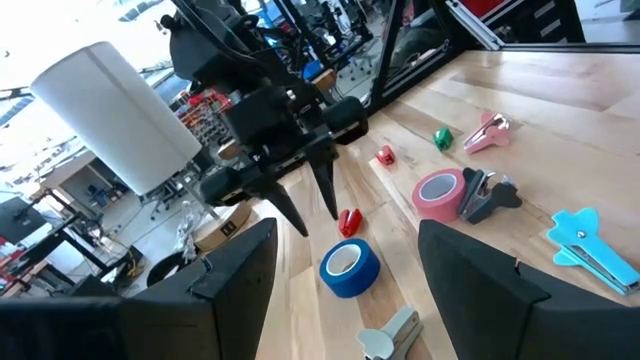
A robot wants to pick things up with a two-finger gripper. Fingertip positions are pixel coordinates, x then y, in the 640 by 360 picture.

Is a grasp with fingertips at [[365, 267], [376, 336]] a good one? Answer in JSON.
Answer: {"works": false, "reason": "finger_hits_object"}

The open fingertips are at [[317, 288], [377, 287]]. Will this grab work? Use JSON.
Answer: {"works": false, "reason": "slips"}

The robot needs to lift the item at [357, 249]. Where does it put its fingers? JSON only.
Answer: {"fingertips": [[323, 295], [381, 245]]}

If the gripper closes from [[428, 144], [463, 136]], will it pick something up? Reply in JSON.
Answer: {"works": true}

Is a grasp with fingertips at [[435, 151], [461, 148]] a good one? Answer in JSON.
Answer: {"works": false, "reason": "misses"}

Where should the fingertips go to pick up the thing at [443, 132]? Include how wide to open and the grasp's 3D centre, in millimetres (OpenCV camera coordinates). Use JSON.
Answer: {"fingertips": [[431, 144], [457, 138]], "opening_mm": 40, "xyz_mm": [173, -59, 457]}

